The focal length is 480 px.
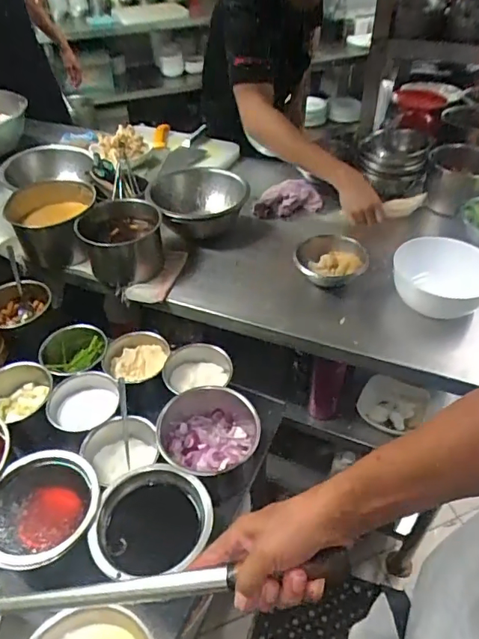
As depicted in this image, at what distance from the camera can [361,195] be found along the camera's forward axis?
41.00 inches

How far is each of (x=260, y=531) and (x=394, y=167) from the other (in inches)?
37.04

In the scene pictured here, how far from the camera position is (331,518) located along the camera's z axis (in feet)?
1.387

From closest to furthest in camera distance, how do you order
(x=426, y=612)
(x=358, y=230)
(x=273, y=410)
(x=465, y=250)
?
1. (x=426, y=612)
2. (x=273, y=410)
3. (x=465, y=250)
4. (x=358, y=230)

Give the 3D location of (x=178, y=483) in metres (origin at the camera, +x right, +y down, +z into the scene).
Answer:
(-0.087, 0.234, 0.689)

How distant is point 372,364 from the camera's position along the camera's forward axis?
87.5 centimetres

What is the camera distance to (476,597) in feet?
1.077

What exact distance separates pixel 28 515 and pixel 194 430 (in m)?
0.272

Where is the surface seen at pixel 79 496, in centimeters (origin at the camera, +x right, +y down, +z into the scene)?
(-22.2, 24.6, 67.2)

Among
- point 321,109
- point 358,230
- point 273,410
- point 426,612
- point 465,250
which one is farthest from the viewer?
point 321,109

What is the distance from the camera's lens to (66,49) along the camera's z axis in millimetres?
1952

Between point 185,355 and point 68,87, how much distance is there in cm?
193.9

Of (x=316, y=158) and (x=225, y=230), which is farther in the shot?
(x=225, y=230)

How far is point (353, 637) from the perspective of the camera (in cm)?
58.8

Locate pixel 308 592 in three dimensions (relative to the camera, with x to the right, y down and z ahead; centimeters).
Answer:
(6.0, 23.5, 41.6)

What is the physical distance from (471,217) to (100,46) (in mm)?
2215

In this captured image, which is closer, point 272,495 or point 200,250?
point 200,250

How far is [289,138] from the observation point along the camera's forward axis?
3.425 ft

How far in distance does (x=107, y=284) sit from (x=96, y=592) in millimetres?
667

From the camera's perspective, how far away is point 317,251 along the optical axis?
0.998m

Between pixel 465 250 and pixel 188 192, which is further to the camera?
pixel 188 192

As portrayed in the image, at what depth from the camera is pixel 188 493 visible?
682mm

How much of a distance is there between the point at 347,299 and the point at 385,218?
0.251 meters
